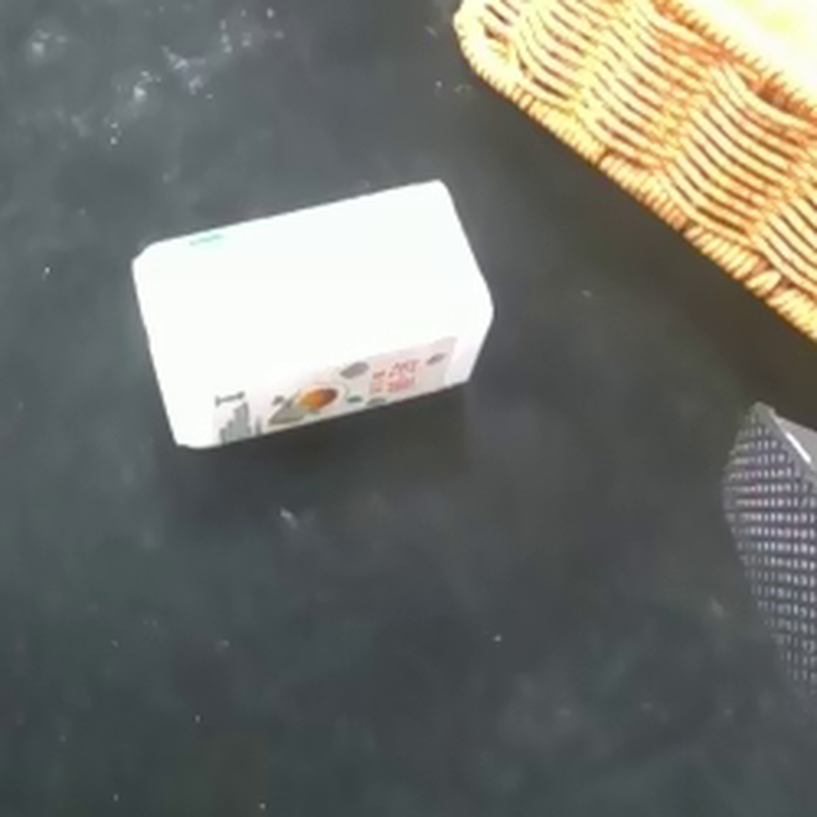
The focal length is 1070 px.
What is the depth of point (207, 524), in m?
0.275
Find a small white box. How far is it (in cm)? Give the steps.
Position in the image: (315, 312)
Endpoints: (154, 353), (478, 275)
Size in the image = sqrt((478 - 154)^2 + (353 - 275)^2) = 333 px
Real size ≈ 8.1 cm
Distance from the camera = focal length * real size / size in the image = 1070 * 8.1 / 333 = 26.0 cm
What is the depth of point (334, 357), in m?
0.254
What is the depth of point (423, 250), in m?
0.261
